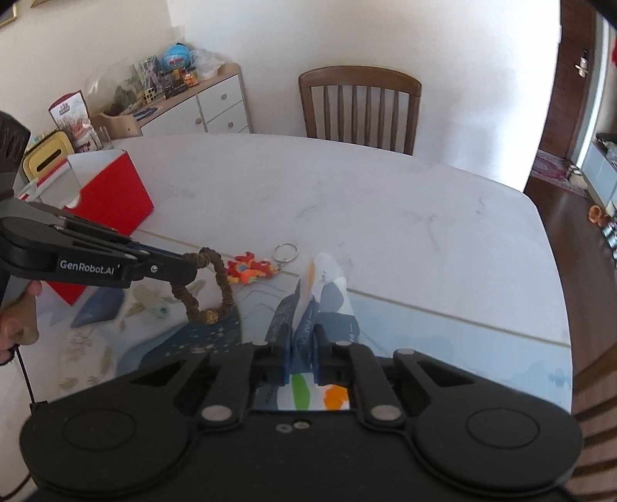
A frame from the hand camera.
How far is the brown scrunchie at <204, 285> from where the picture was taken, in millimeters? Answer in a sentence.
In camera coordinates, the brown scrunchie at <204, 285> has a depth of 299 millimeters.
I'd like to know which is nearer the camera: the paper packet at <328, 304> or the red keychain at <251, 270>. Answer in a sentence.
In the comparison between the paper packet at <328, 304> and the red keychain at <251, 270>, the closer to the camera is the paper packet.
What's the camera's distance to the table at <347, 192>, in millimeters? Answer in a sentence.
The range from the camera to the table at <347, 192> is 378 millimeters.
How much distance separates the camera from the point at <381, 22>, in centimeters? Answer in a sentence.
The camera sees the point at <381, 22> at a depth of 71.5 centimeters.
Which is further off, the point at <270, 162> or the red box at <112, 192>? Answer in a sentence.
From the camera's viewpoint, the farther of the point at <270, 162> and the red box at <112, 192> is the point at <270, 162>.
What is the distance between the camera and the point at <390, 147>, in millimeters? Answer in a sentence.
The camera is separated from the point at <390, 147> by 1023 millimeters.
